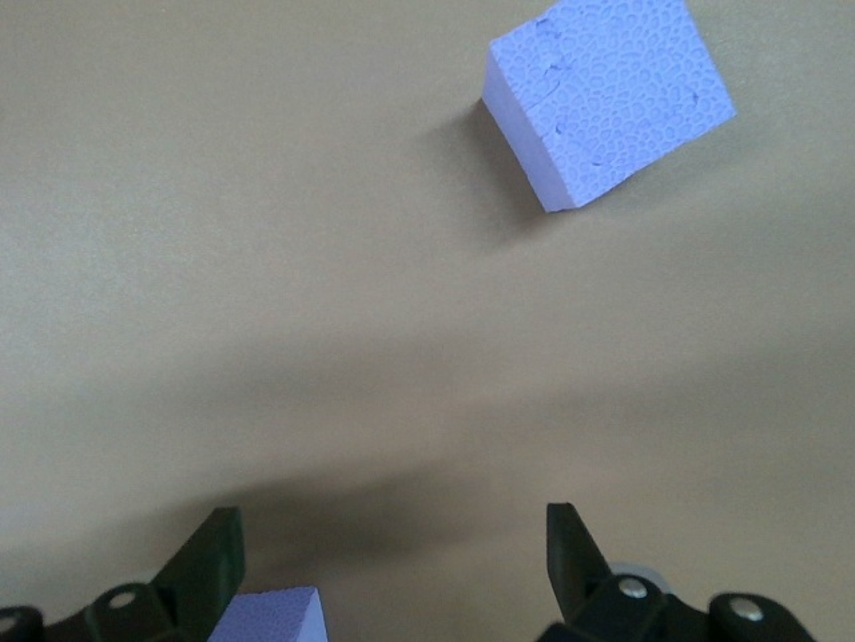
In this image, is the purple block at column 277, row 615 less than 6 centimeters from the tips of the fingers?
No.
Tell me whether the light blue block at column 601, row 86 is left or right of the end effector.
Relative to the gripper, the light blue block at column 601, row 86 is on the right.
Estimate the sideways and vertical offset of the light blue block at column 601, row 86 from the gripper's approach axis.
To center the light blue block at column 601, row 86 on the tool axis, the gripper moves 2.5 inches to the right and 5.2 inches up.
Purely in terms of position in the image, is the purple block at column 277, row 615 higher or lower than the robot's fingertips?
In the image, the purple block at column 277, row 615 appears lower than the robot's fingertips.
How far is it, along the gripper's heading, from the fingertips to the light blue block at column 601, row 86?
Projected onto the approach axis, the distance from the fingertips to the light blue block at column 601, row 86 comes to 0.3 inches.
